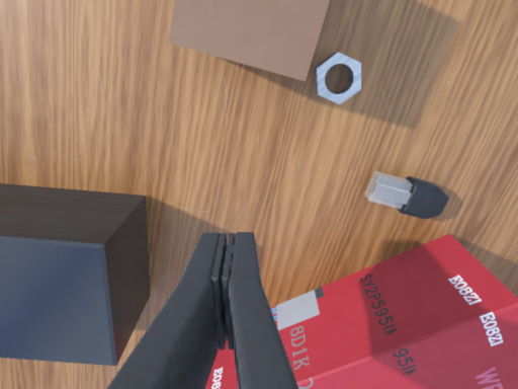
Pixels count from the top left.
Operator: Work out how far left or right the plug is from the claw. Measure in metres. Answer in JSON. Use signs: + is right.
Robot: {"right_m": 0.069}
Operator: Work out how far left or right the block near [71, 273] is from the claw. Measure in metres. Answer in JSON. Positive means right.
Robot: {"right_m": -0.056}
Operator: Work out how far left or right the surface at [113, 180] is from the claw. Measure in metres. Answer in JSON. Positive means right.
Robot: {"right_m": -0.056}
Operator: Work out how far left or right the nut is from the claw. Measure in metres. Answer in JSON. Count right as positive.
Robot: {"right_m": 0.043}
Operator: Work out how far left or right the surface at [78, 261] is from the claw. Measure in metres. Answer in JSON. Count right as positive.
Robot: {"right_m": -0.052}
